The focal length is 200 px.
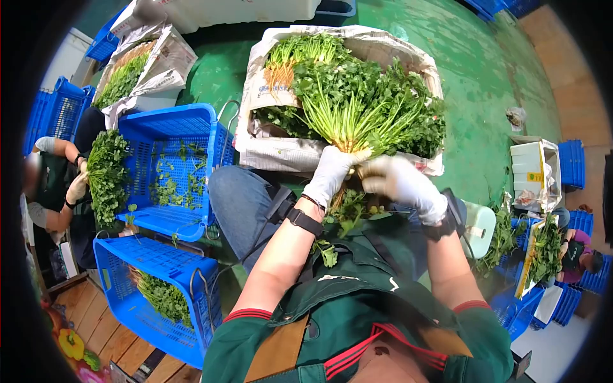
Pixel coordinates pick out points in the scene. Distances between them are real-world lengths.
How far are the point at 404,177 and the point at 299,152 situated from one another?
282 millimetres

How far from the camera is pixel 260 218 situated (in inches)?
14.96

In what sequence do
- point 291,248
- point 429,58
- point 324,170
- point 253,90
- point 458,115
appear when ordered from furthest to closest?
point 458,115 > point 429,58 > point 253,90 > point 324,170 > point 291,248

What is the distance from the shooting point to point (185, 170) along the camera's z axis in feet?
2.512

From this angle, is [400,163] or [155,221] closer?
[400,163]

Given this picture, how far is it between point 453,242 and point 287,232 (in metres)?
0.282

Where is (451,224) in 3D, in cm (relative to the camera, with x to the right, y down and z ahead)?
(21.4, 4.3, 26.4)

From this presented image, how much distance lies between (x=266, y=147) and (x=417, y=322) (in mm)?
476

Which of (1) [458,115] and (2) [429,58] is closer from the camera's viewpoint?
(2) [429,58]

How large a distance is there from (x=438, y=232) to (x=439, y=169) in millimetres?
316

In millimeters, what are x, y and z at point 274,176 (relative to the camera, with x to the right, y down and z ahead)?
(-156, -73, 664)

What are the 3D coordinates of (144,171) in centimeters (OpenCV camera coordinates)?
(-94.3, -14.3, 73.5)

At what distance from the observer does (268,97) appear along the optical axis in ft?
1.352

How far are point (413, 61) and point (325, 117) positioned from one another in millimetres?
476

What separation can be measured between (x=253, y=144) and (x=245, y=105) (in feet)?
0.381

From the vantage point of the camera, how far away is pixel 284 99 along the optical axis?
40.9 cm

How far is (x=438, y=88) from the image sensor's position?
0.481 meters

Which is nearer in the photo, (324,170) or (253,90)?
(324,170)

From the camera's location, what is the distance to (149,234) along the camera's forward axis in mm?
711

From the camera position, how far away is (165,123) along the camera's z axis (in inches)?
23.90

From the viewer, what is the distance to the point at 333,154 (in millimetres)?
358

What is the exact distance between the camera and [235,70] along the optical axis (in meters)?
0.755

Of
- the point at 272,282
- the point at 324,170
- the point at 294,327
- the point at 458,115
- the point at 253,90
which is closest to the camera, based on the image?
the point at 294,327
